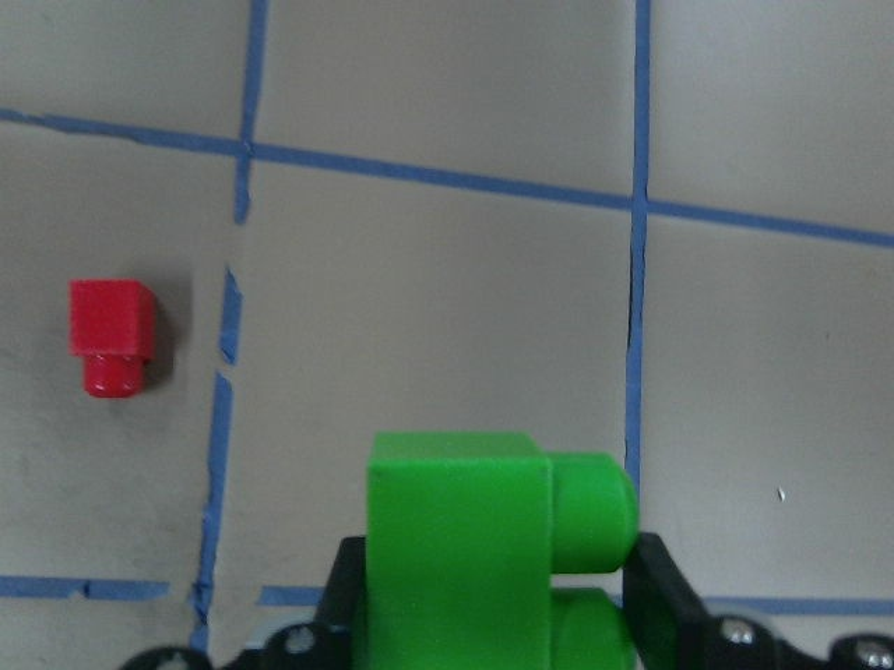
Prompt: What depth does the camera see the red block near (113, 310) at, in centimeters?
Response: 32.2 centimeters.

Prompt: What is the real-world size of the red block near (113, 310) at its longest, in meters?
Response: 0.059 meters.

